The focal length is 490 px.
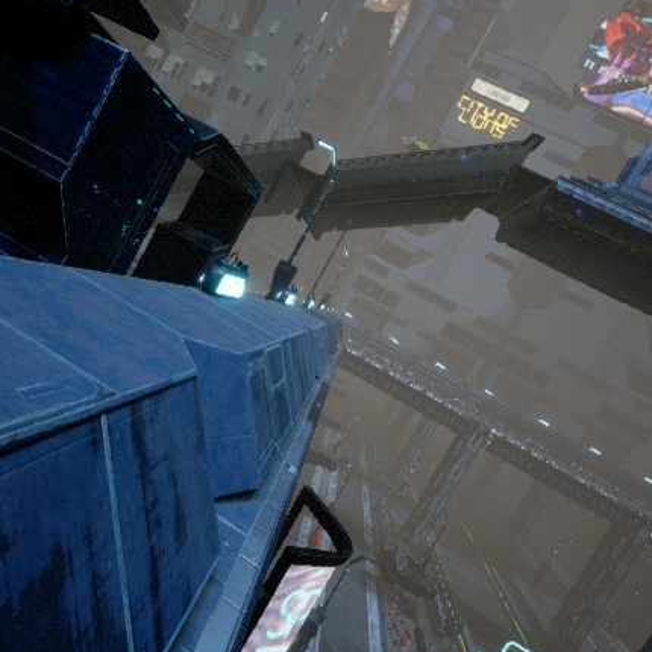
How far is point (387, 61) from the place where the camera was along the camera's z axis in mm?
72859

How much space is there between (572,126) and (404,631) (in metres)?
77.3

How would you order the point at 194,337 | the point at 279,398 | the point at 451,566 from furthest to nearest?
the point at 451,566
the point at 279,398
the point at 194,337

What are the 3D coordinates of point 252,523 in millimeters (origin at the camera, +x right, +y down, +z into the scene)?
(-478, 1228, 3055)

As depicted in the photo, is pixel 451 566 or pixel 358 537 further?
pixel 451 566

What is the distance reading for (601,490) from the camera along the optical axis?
145ft

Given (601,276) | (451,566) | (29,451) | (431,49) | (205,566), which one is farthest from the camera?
(431,49)

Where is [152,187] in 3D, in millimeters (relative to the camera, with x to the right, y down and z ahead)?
(-1693, -1347, 4460)

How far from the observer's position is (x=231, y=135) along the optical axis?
37861 mm

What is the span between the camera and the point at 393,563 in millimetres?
32907

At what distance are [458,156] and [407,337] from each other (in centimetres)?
6578

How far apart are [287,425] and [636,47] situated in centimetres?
9770

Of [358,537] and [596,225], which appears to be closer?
[596,225]

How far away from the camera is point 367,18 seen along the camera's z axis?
64.6 metres

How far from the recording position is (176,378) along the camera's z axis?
210cm

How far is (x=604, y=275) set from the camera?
18481 mm

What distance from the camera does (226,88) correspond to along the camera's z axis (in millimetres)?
37780

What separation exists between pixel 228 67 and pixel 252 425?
41291mm

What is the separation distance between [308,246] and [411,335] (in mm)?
22274

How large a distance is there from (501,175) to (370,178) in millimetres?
4176

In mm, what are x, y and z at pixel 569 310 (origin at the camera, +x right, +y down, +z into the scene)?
(36820, -2730, 80226)

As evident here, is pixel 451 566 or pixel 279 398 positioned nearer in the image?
pixel 279 398

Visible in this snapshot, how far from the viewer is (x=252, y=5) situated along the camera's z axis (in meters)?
41.5
